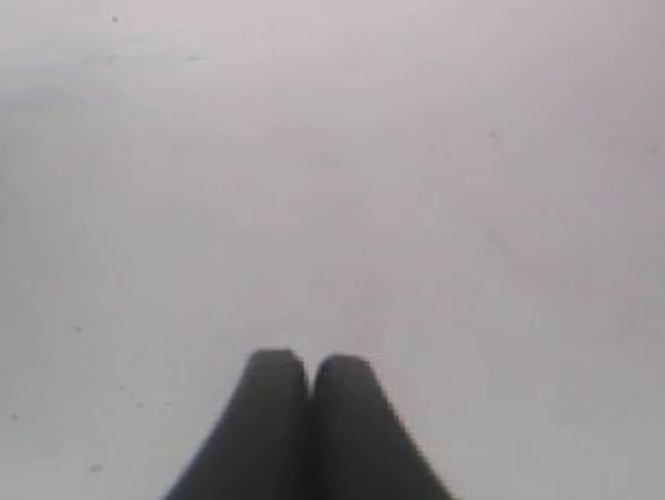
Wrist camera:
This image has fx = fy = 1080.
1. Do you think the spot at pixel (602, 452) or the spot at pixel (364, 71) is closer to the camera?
The spot at pixel (602, 452) is nearer.
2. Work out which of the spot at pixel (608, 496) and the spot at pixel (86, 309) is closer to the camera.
It's the spot at pixel (608, 496).
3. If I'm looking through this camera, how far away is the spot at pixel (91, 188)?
It's about 0.413 m away.
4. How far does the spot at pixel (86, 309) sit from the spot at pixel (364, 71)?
They're about 0.173 m apart.
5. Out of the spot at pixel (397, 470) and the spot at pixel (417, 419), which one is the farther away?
Looks like the spot at pixel (417, 419).
